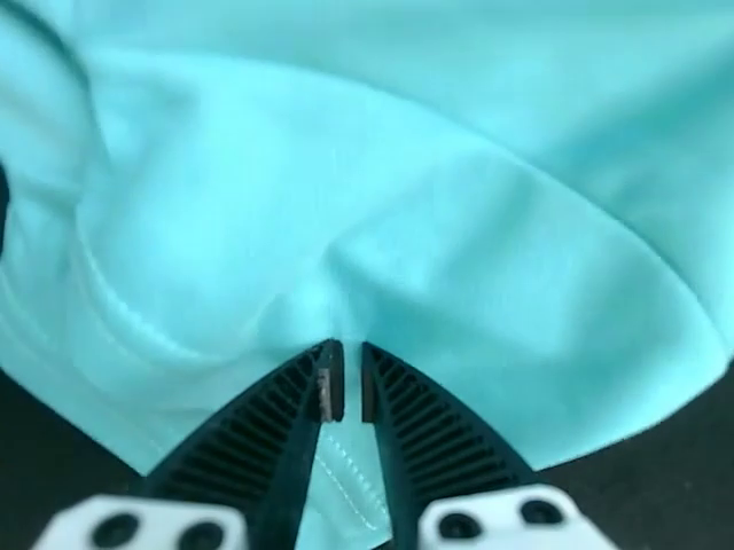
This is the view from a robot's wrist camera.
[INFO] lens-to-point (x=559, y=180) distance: 11.7 cm
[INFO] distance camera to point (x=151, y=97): 11.4 cm
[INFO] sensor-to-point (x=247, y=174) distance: 11.8 cm
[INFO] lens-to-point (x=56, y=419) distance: 14.6 cm
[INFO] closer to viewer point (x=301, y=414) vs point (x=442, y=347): point (x=301, y=414)
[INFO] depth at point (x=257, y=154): 11.7 cm
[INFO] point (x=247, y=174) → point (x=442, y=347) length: 6.2 cm
